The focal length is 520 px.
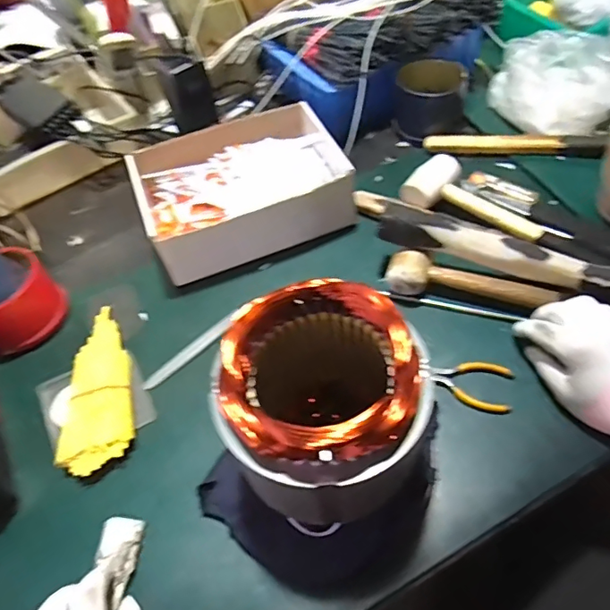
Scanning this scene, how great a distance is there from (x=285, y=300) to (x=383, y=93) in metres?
0.50

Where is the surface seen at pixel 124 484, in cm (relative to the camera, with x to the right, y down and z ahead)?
(-16.8, 16.9, 49.1)

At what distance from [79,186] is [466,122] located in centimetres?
57.0

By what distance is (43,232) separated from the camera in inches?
28.42

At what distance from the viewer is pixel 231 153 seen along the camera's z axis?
71.3cm

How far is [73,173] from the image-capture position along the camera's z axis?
797mm

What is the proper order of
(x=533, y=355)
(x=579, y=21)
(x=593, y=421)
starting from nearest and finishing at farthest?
(x=593, y=421) < (x=533, y=355) < (x=579, y=21)

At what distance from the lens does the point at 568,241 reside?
59.3 cm

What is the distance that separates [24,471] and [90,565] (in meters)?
0.13

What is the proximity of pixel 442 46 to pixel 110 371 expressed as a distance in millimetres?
597

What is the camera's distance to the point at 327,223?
0.64 m

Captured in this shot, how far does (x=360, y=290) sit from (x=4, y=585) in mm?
401

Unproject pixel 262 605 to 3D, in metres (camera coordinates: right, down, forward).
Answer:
(-0.034, 0.248, 0.419)

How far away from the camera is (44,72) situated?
887mm

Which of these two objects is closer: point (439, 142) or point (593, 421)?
point (593, 421)

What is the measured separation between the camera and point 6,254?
0.63 metres

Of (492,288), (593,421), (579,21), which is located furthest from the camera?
(579,21)

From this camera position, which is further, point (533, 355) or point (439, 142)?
point (439, 142)

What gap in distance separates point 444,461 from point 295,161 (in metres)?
0.43

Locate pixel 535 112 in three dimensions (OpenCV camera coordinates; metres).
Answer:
(0.321, -0.267, 0.709)

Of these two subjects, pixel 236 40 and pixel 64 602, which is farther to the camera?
pixel 236 40

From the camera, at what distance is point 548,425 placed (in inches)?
18.88

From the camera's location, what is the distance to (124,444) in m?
0.50
